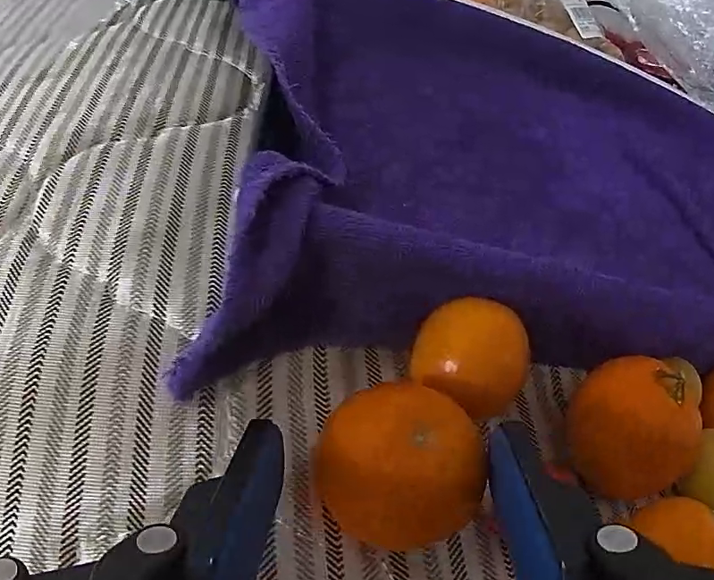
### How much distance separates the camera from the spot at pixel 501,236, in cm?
~20.5 cm

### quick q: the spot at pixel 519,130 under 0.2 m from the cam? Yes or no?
no

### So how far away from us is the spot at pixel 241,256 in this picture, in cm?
~11.6 cm

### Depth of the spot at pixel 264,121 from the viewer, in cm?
~16.0 cm

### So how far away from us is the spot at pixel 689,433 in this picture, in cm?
~13.1 cm

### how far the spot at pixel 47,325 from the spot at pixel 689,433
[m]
~0.183 m

